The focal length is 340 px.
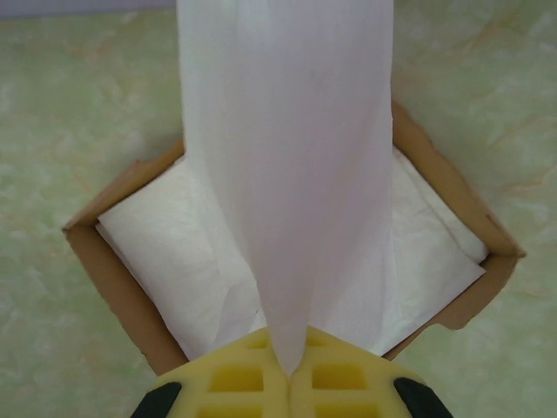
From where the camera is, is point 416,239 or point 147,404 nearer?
point 147,404

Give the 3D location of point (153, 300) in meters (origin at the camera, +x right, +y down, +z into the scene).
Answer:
(-0.090, 0.064, 0.239)

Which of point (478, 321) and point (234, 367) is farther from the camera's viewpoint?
point (478, 321)

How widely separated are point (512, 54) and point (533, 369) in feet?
0.784

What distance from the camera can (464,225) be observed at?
0.235 metres

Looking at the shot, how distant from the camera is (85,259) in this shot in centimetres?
21.3

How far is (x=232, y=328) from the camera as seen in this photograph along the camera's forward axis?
0.228 metres

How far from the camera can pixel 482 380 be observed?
0.797 feet

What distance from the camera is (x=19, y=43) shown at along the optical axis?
289 mm

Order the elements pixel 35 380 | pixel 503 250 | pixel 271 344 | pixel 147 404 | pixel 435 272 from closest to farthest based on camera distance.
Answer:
pixel 147 404 < pixel 271 344 < pixel 503 250 < pixel 435 272 < pixel 35 380

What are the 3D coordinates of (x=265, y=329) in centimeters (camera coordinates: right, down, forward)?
(-0.4, 3.1, 8.8)

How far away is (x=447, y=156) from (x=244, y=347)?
0.785ft

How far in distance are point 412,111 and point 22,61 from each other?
1.081ft

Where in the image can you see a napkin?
(287, 174)

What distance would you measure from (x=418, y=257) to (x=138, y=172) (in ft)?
0.666

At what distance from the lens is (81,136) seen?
0.911ft

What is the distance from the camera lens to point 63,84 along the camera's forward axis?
283 mm

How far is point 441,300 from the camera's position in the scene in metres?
0.228
